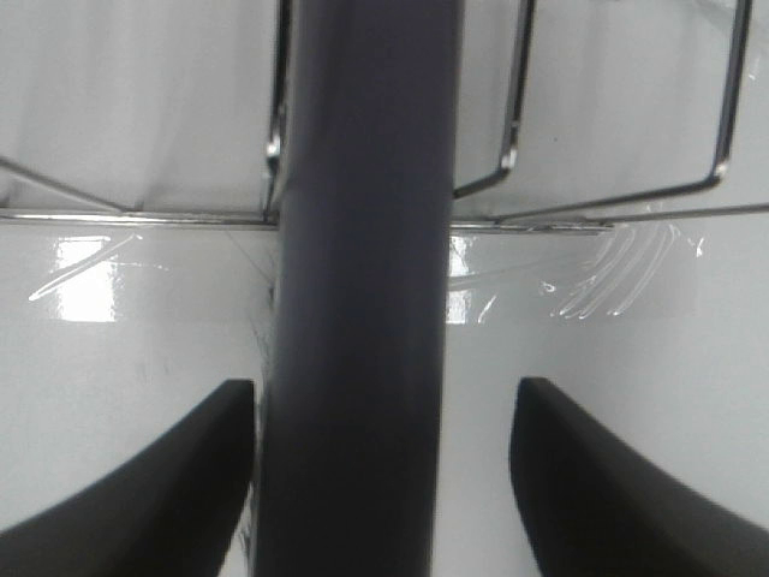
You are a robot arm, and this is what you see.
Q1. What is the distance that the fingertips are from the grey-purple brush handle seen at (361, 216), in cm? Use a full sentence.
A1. Measured at the fingertips, my distance to the grey-purple brush handle seen at (361, 216) is 4.6 cm.

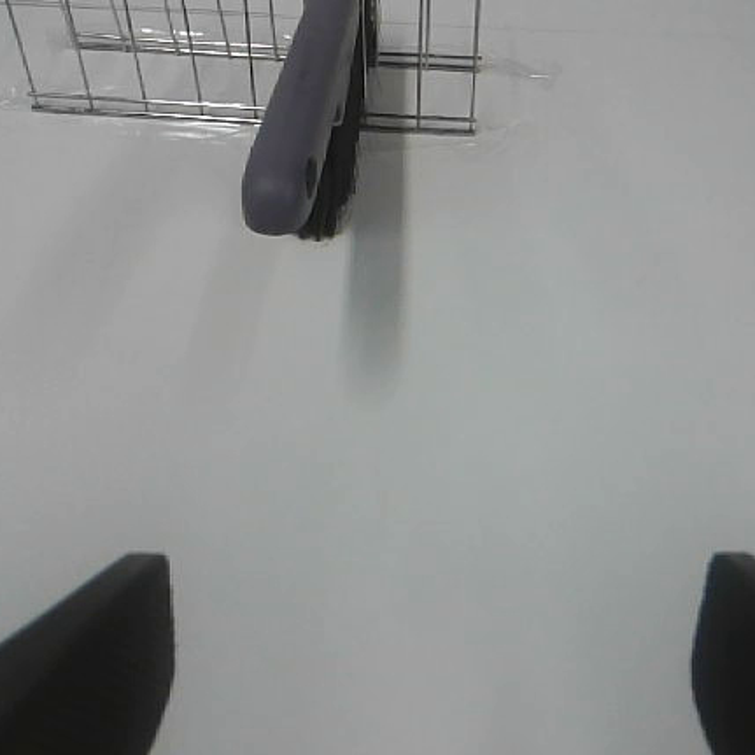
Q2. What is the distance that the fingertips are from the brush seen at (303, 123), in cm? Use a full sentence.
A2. Measured at the fingertips, my distance to the brush seen at (303, 123) is 28.0 cm.

